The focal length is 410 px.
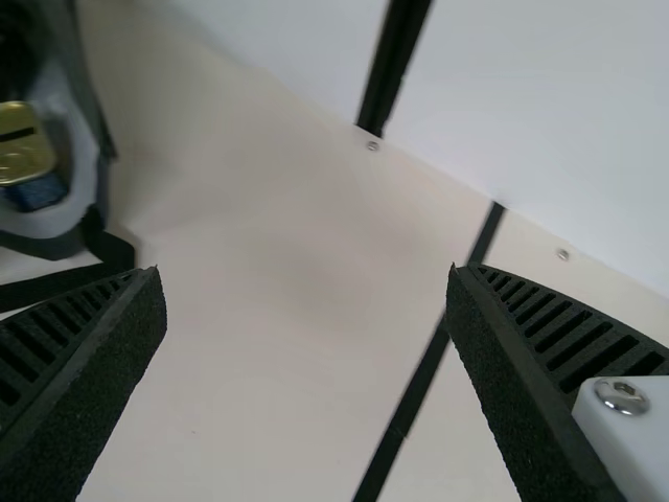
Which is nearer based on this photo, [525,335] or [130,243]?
[525,335]

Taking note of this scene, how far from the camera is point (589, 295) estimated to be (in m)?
0.451

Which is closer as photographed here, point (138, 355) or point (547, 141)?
point (138, 355)

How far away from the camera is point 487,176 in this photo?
0.473 m

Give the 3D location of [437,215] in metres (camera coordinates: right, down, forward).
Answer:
(0.116, -0.039, 0.468)

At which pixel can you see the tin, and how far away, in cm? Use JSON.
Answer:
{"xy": [25, 146], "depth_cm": 36.8}

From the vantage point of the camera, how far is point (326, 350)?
372 mm

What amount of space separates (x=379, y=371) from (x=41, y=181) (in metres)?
0.348

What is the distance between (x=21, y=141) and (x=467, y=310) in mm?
432

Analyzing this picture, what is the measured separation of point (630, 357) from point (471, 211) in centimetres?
42.7

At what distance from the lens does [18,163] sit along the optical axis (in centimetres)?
35.8

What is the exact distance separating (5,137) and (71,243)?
0.370 feet

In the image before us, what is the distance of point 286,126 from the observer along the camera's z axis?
49.6cm

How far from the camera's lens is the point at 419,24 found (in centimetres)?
38.4

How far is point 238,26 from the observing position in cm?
49.7

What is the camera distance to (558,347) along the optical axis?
0.254 ft

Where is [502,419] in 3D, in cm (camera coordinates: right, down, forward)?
(3.2, 3.3, 7.9)

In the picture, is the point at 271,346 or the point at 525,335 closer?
the point at 525,335
